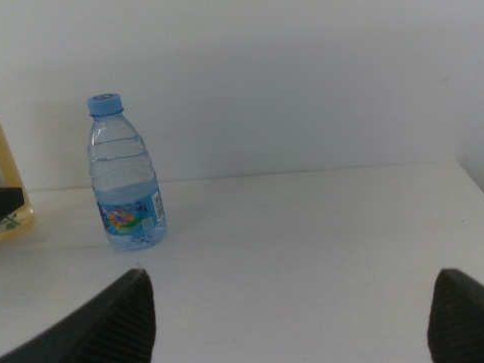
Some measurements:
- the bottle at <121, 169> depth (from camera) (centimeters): 47.3
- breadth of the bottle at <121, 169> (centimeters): 6.3
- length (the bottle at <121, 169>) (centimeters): 16.8
